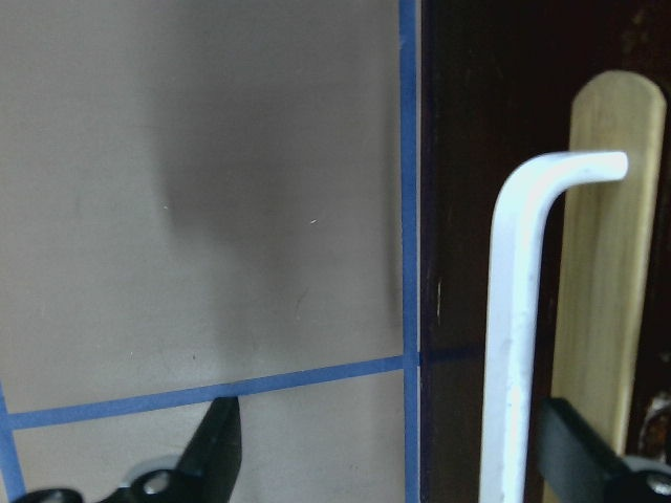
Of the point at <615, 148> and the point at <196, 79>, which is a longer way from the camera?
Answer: The farther one is the point at <196, 79>.
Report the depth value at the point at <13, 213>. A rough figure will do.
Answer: 10in, roughly.
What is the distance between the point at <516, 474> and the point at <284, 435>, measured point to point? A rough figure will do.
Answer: The distance is about 8in.
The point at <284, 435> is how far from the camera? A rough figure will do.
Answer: Around 12in.
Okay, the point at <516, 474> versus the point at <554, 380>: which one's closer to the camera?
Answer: The nearer one is the point at <516, 474>.
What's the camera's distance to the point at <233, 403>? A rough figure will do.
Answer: Around 5in.
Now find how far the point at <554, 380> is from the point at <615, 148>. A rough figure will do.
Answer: About 3in.
